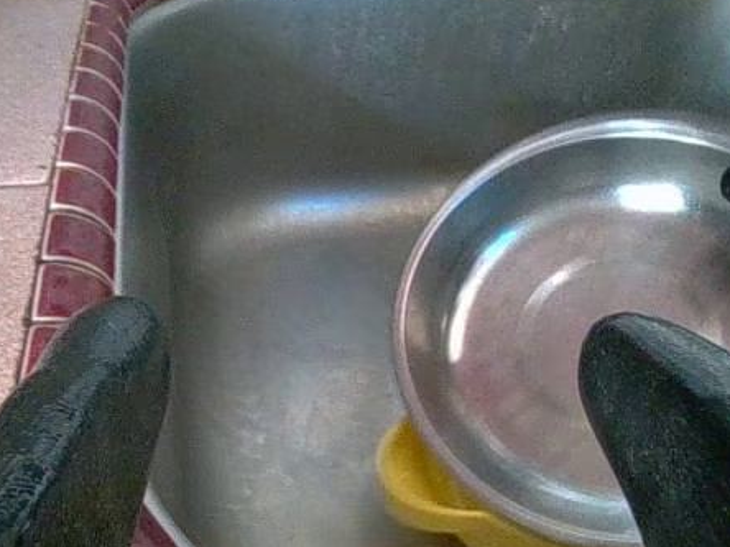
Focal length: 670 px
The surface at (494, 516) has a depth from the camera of 20.1 cm.
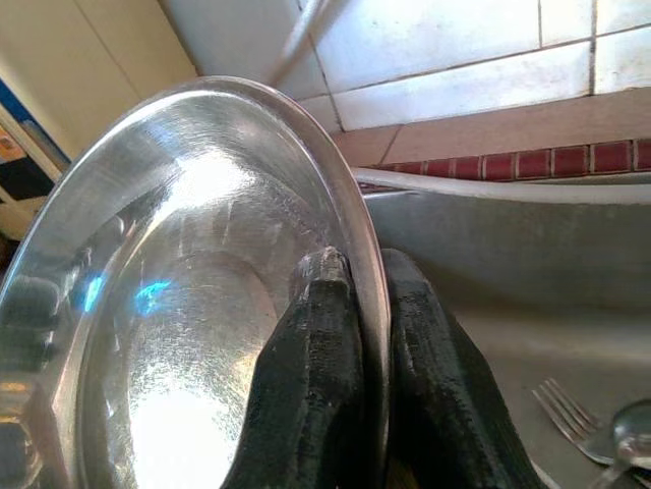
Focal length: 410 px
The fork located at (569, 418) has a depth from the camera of 27.0 cm.
